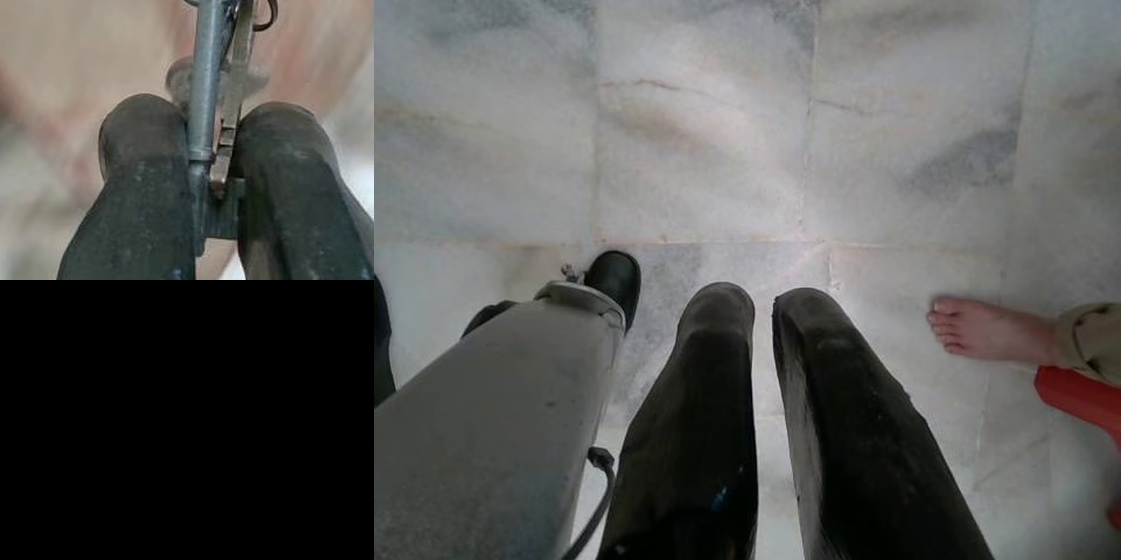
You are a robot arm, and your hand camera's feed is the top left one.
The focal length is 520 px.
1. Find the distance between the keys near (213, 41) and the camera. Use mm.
92 mm
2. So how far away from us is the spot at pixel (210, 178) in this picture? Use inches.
3.5 in
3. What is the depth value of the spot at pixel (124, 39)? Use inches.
14.8 in
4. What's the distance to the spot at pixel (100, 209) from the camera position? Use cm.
7.0 cm
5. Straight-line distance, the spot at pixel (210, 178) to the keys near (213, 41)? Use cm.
2.4 cm
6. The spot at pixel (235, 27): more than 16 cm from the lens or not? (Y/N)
N
